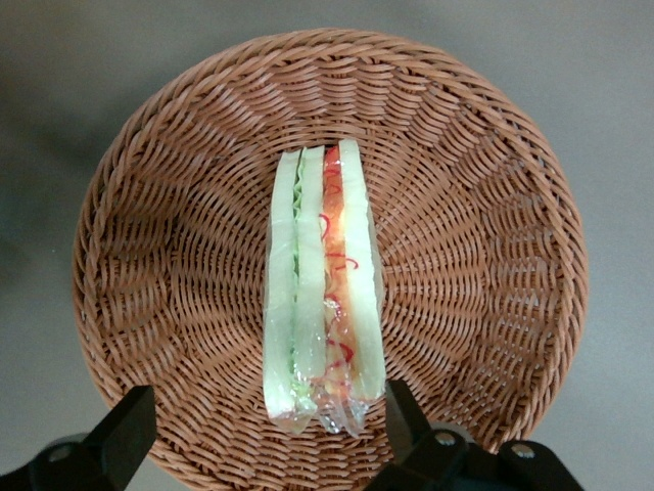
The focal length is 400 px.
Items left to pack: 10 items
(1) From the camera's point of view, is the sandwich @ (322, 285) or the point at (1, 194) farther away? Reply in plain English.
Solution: The point at (1, 194) is deeper.
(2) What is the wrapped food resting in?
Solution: It is resting in a round woven wicker basket.
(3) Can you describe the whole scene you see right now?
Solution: I'm looking down at a round brown wicker basket on a plain grey surface. Inside it is a sandwich in clear plastic wrap, with white bread and green and reddish-orange fillings. Two black gripper fingers show at the bottom of the view.
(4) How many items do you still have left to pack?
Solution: 10 items
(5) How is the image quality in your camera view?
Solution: The image is a little soft and grainy, but the main objects are clear enough to make out.
